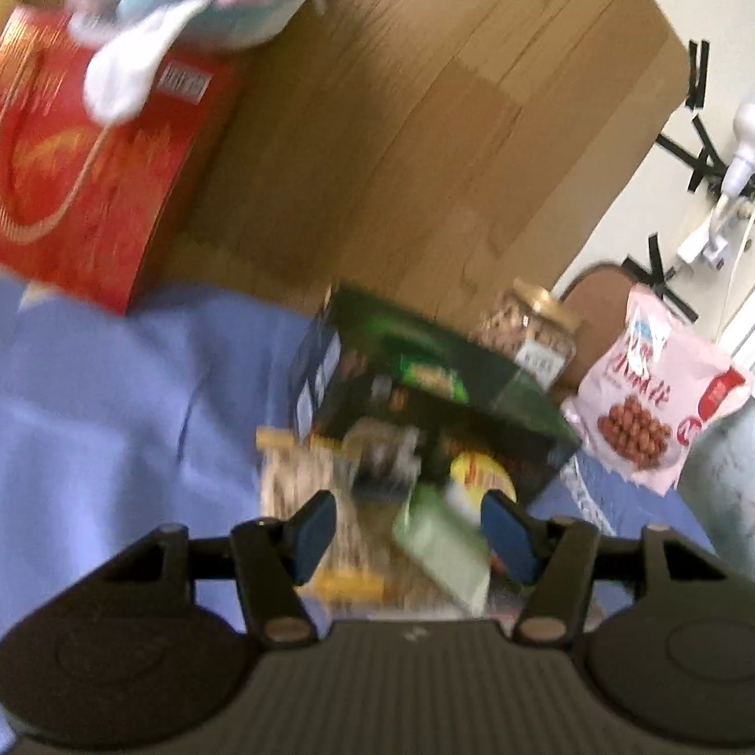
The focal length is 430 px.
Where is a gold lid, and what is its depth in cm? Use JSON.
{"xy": [531, 294], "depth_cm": 42.4}
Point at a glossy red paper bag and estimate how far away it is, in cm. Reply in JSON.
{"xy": [67, 200], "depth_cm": 19.3}
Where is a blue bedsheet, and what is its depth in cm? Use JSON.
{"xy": [86, 428], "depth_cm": 17.4}
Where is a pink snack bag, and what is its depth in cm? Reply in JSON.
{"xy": [644, 402], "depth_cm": 51.0}
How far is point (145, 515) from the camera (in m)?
0.164
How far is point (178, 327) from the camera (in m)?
0.281
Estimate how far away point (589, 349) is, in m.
0.551
